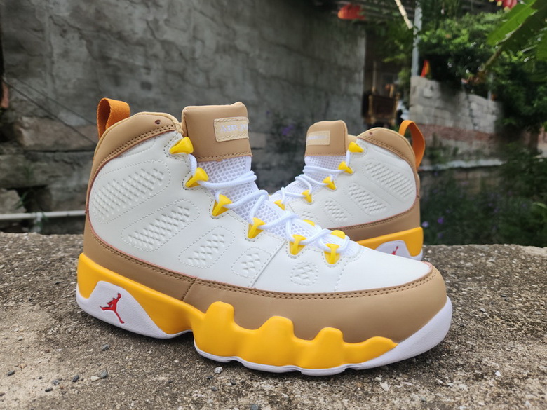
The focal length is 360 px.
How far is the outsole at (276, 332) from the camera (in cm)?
28.8
